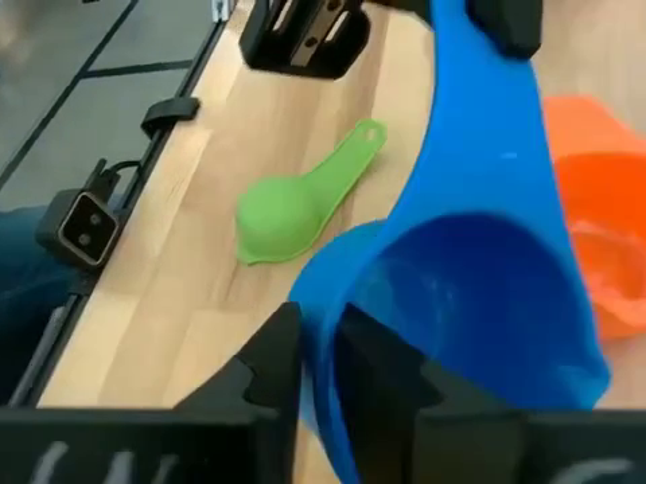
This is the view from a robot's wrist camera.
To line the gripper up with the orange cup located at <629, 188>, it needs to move 16 cm right.
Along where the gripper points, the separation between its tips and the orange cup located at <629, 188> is 11 cm.
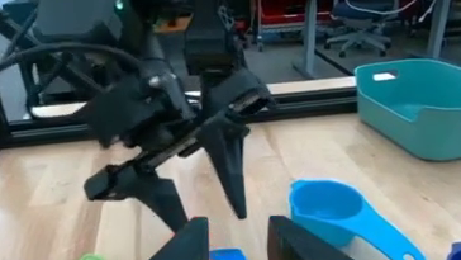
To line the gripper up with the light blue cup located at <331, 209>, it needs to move 12 cm right.
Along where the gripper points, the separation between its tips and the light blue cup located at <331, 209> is 27 cm.
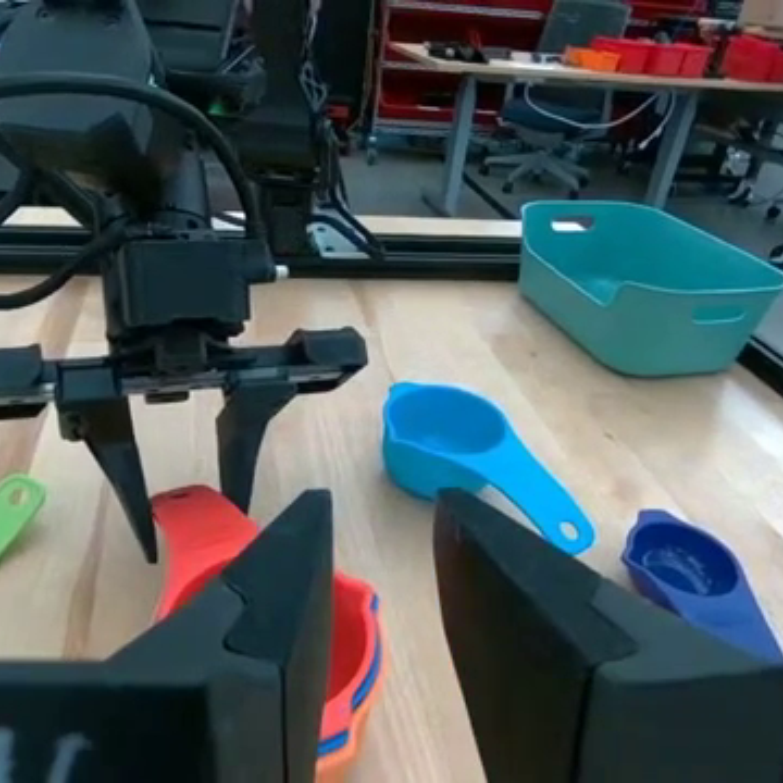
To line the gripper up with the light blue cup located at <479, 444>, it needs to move 8 cm right.
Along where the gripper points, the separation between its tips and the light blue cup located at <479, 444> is 27 cm.
